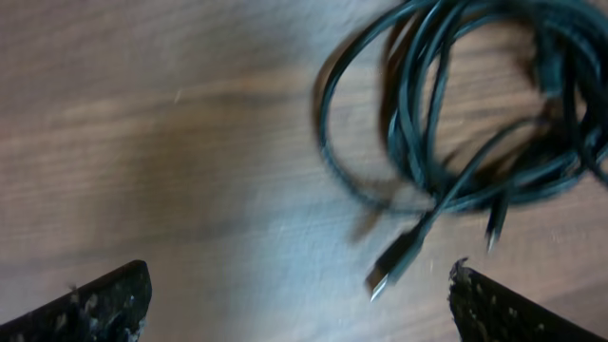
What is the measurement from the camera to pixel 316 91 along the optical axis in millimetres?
158

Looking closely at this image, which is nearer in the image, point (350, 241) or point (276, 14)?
point (276, 14)

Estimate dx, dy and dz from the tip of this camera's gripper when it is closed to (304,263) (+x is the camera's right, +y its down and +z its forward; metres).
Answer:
(0.001, 0.023, 0.096)

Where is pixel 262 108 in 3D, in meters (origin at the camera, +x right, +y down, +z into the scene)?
(-0.022, -0.032, 0.159)

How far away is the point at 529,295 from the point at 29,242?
0.319 meters

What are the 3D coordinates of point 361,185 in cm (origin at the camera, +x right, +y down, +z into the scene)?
(3.2, 0.8, 17.6)

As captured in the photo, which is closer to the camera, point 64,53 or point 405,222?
point 64,53

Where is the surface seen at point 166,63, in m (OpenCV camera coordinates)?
(-0.067, -0.053, 0.148)

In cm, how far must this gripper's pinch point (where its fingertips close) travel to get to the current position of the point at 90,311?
5.4

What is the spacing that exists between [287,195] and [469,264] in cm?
12.9

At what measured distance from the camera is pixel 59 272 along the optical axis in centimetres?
18.1

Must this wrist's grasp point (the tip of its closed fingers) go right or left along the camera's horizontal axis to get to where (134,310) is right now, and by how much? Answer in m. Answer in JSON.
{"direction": "left", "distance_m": 0.048}

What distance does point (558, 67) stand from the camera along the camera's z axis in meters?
0.154

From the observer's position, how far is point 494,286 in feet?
0.255

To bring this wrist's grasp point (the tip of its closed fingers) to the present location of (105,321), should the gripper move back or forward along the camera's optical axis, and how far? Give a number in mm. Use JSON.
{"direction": "back", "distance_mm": 19}

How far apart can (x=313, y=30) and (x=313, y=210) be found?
96mm

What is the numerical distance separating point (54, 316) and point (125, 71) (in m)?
0.123

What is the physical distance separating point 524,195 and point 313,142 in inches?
4.79

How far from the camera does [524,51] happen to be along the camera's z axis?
0.158 meters

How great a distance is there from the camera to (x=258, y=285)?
0.194m

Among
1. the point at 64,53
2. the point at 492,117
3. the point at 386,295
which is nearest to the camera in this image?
the point at 64,53

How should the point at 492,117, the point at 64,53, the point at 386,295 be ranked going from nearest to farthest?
1. the point at 64,53
2. the point at 492,117
3. the point at 386,295

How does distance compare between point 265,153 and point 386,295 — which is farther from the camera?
point 386,295

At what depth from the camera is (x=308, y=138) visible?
0.542 ft

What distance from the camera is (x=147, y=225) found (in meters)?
0.175

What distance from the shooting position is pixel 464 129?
16.9 centimetres

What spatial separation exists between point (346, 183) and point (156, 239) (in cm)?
11.5
